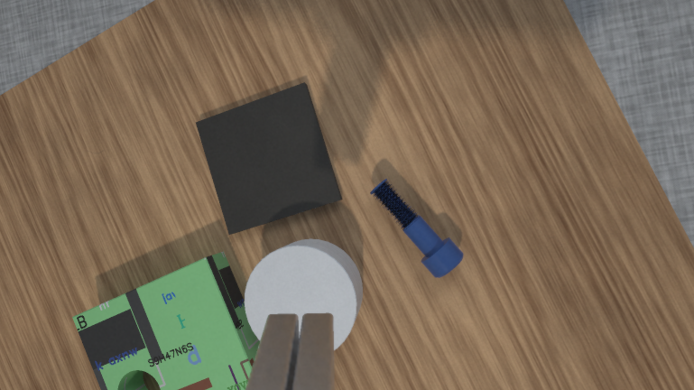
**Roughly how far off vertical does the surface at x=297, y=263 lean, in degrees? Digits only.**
90

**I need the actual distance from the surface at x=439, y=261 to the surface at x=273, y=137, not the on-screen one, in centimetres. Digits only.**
9

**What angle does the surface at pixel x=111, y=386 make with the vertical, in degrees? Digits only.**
90

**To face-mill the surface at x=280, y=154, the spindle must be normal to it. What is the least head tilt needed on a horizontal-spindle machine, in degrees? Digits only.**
90

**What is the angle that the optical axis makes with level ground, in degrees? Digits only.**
82

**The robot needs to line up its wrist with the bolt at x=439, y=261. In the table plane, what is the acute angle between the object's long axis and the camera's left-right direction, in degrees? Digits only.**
48

